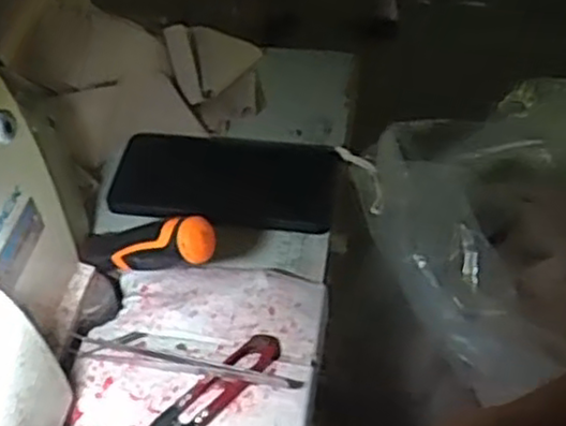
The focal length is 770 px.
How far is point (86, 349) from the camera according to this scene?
0.483 meters

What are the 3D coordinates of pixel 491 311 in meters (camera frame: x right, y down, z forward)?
(0.121, 0.057, 0.461)

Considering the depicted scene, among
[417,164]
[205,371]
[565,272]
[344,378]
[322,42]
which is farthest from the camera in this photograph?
[322,42]

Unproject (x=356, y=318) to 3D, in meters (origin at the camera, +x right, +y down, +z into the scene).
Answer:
(0.060, 0.086, 0.648)

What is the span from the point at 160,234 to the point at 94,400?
0.106 m

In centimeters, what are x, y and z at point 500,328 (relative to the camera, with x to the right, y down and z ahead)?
(12.5, 6.7, 45.9)

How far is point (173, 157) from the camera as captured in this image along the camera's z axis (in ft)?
2.044

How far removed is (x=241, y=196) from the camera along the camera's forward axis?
63.7 cm

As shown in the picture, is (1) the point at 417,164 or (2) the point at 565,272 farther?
(1) the point at 417,164

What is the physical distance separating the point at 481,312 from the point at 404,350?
181mm

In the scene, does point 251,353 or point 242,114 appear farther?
point 242,114

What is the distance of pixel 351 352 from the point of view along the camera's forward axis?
654 millimetres

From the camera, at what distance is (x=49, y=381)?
0.416 meters

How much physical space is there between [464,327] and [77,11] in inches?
14.15

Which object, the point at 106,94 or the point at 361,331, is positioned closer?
the point at 106,94

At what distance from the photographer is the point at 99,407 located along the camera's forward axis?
1.496ft

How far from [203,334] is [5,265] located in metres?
0.134

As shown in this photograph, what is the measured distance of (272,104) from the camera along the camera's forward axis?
64.0 cm

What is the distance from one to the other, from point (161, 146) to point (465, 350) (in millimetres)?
288

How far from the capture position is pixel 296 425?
0.453 meters

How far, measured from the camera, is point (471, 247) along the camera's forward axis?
1.573 ft

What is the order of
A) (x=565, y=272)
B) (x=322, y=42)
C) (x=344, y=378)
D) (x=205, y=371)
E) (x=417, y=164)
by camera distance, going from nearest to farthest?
(x=205, y=371) < (x=565, y=272) < (x=417, y=164) < (x=344, y=378) < (x=322, y=42)

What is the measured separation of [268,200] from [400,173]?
0.371 feet
